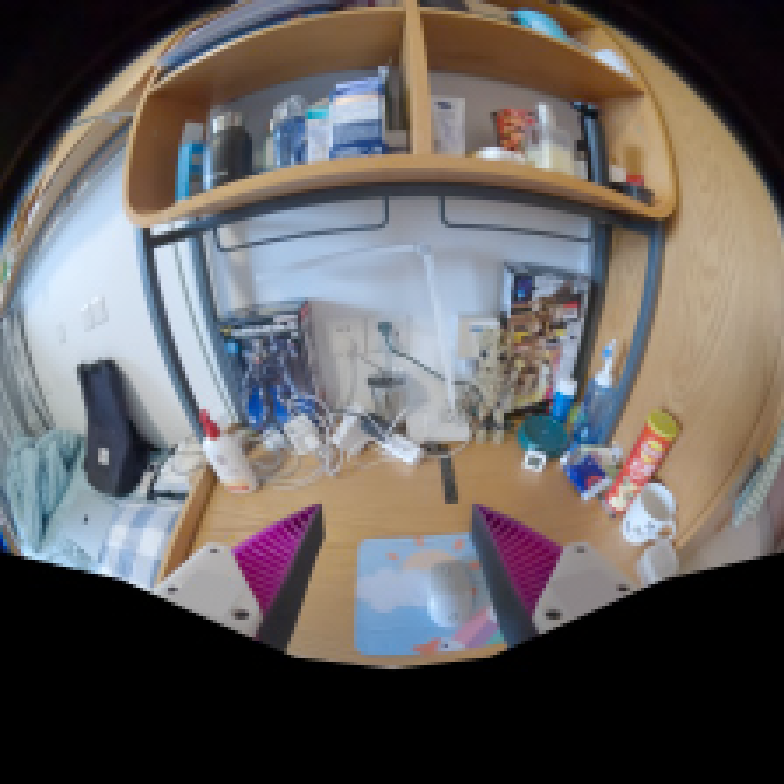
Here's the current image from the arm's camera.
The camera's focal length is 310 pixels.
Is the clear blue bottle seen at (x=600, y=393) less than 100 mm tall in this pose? no
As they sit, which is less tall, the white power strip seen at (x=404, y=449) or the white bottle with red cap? It's the white power strip.
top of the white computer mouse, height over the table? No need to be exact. Its top is 41 mm up.
